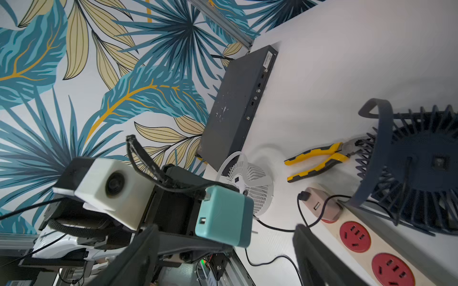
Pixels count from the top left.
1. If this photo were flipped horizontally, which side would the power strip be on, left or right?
Left.
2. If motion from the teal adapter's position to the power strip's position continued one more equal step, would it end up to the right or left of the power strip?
Right.
